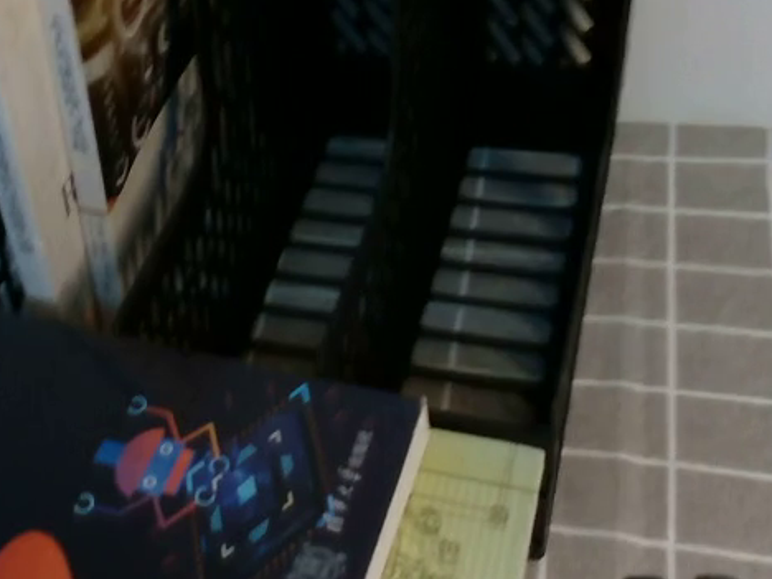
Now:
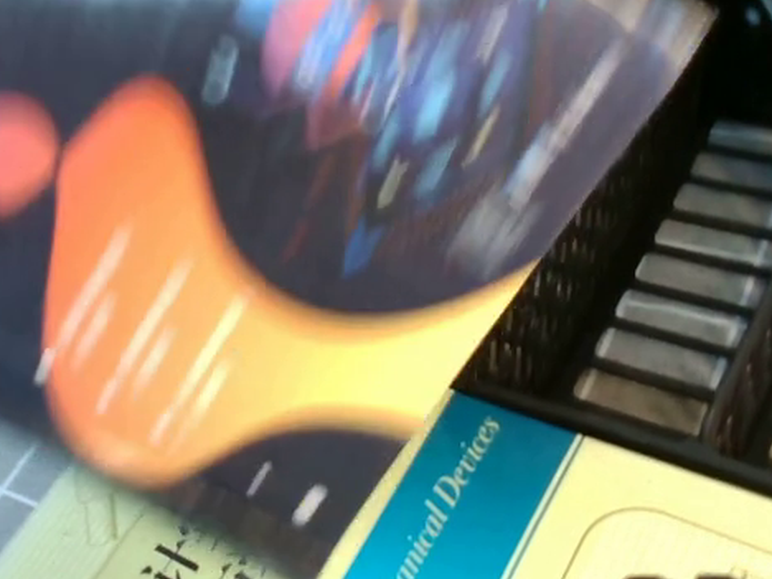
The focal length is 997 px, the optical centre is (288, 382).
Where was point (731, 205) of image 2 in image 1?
[349, 201]
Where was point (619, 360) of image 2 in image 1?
[271, 339]
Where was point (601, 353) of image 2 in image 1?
[256, 336]
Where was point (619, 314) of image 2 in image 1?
[268, 300]
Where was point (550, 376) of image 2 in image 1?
hidden
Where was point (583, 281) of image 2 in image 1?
[226, 274]
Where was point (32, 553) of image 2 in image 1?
out of view
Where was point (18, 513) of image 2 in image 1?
out of view
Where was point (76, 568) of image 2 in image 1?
out of view
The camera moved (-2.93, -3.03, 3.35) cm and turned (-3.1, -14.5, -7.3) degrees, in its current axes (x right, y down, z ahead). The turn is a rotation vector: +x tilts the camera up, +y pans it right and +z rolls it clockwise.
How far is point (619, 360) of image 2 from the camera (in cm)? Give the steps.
In image 1: (271, 339)
Lens distortion: small
Without the rotation = (271, 339) rotated by (3.1, 14.5, 7.3) degrees = (537, 297)
Disparity in x = 537 - 619 = -82 px
Pixels from centre = 537 - 288 = 249 px
Depth = (focal length × move right - pixels from centre × move ahead) / disparity = (997 × (-2.93) - 249 × 3.35) / (-82) = (-2921.21 - 834.15) / (-82) = -3755.36 / (-82) = 45.8 cm
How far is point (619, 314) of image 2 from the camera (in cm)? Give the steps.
In image 1: (268, 300)
Lens distortion: small
Without the rotation = (268, 300) rotated by (3.1, 14.5, 7.3) degrees = (539, 257)
Disparity in x = 539 - 619 = -80 px
Pixels from centre = 539 - 288 = 251 px
Depth = (focal length × move right - pixels from centre × move ahead) / disparity = (997 × (-2.93) - 251 × 3.35) / (-80) = (-2921.21 - 840.85) / (-80) = -3762.06 / (-80) = 47.0 cm
